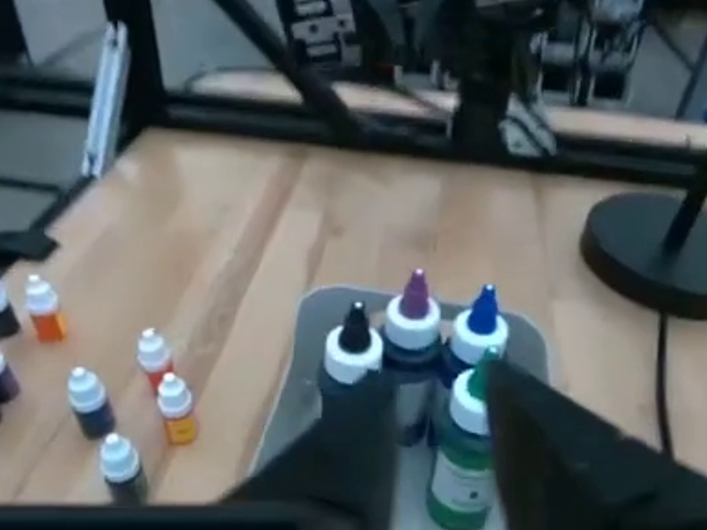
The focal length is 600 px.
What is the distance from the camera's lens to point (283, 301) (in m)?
0.452

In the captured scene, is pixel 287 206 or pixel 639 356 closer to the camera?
pixel 639 356

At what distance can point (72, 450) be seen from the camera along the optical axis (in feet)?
1.132

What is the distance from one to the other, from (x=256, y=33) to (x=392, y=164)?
0.184 metres

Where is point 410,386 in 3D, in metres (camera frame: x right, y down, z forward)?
(0.030, 0.063, 0.310)

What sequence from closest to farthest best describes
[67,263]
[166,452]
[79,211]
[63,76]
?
[166,452], [67,263], [79,211], [63,76]

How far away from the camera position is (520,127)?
0.612 metres

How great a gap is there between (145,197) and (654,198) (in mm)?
472

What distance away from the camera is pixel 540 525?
7.5 centimetres

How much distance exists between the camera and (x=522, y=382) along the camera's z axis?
91mm

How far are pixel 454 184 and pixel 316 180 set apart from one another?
13.7 centimetres

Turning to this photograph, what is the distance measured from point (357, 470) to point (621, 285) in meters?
0.458

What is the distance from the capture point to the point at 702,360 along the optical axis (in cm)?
41.7

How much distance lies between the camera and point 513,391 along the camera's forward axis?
0.087m

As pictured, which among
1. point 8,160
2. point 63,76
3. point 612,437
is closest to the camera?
point 612,437

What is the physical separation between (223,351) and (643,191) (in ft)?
1.492

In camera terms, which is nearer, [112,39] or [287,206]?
[287,206]

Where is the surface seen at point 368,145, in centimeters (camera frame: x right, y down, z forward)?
(1.7, -12.7, 64.4)

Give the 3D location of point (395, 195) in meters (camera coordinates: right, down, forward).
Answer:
(0.041, -0.067, 0.579)

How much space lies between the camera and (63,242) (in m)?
0.500

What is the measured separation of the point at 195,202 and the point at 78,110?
224 mm

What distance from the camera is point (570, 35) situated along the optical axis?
2.030 metres

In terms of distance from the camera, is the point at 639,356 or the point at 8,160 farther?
the point at 8,160
